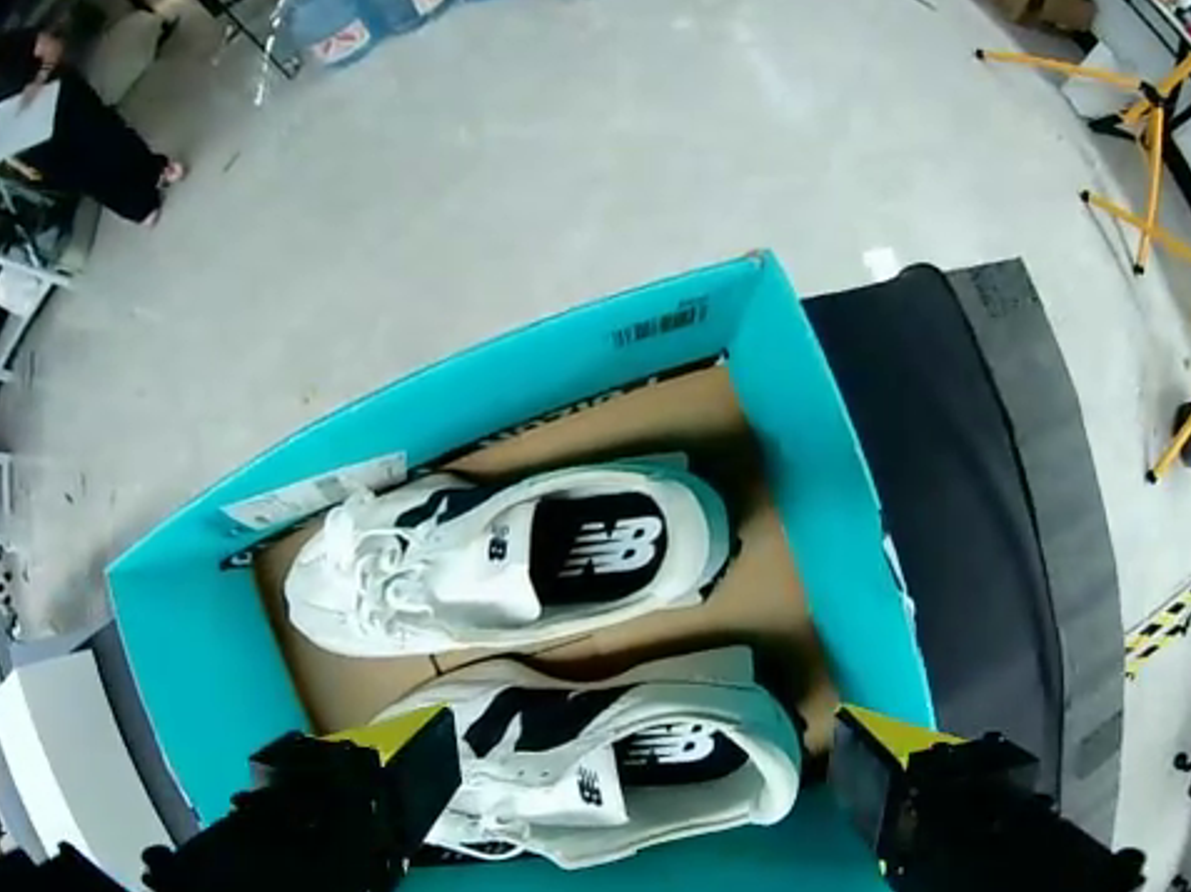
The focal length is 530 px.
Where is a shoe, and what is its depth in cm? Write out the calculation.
Pixel: (445, 563)
Edge pixels: (501, 488), (513, 645)
Size in the image = √((513 − 501)² + (645 − 488)²) = 157 px
Actual size ≈ 7.2 cm
Distance = focal length × actual size / size in the image = 530 × 7.2 / 157 = 24.3 cm
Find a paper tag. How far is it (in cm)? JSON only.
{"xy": [295, 500], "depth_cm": 24.6}
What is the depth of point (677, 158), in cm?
107.9
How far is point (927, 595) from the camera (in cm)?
32.6
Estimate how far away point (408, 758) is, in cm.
8.3
